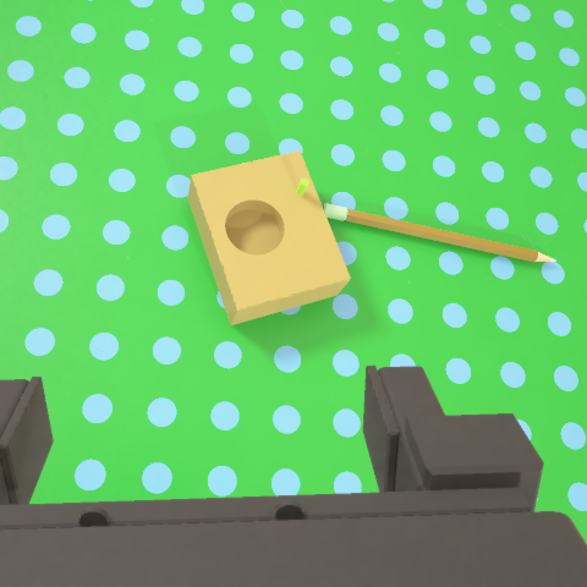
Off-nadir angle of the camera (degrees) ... 23
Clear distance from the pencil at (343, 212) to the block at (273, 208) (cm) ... 0.8
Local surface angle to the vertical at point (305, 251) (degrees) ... 90
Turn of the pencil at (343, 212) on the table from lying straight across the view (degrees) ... 8
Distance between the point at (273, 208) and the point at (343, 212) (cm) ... 5.0
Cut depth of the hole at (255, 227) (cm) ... 1.2
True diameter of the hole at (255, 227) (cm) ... 3.2
